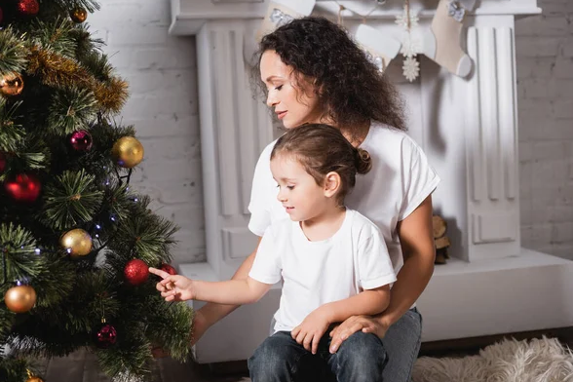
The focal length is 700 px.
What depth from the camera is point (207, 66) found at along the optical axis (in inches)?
89.0

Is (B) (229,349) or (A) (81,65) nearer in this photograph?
(A) (81,65)

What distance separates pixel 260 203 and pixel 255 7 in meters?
0.88

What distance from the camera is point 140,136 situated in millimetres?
2465

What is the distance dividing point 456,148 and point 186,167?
0.96 metres

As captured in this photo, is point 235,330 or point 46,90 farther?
point 235,330

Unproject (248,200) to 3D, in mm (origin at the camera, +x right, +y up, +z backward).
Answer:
(-125, -30, -2275)

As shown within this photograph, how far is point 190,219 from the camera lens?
2.54 m

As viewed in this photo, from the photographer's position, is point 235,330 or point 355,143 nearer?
point 355,143

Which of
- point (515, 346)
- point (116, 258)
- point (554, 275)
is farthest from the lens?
point (554, 275)

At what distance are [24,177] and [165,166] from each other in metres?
1.24

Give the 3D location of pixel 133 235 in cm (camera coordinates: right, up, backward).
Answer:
(-31, -9, -142)

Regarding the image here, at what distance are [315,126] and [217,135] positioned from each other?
0.96 meters

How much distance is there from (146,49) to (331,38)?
1.10m

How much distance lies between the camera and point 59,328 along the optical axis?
1428mm

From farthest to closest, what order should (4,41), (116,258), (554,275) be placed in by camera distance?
(554,275) → (116,258) → (4,41)

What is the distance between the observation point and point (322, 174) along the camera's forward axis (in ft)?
4.28

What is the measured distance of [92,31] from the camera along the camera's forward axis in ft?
7.85

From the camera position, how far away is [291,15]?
2193mm

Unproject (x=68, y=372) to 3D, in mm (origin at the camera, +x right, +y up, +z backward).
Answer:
(-672, -560, -2163)

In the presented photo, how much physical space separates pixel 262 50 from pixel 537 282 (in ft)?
4.32

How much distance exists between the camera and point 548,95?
111 inches

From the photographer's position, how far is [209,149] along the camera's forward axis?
2349 mm
